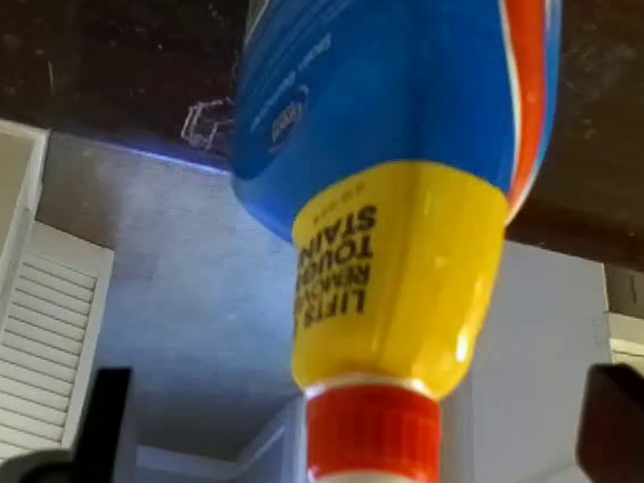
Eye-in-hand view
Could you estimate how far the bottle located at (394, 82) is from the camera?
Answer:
24.2 cm
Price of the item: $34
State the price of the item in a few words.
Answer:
$34
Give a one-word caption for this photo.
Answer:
Cleaner
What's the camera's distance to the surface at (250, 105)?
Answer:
28.1 cm
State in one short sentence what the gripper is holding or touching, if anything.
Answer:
The gripper does not appear to be holding or touching anything.
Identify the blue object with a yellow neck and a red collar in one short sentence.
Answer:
It is a bottle of stain-removing cleaner.
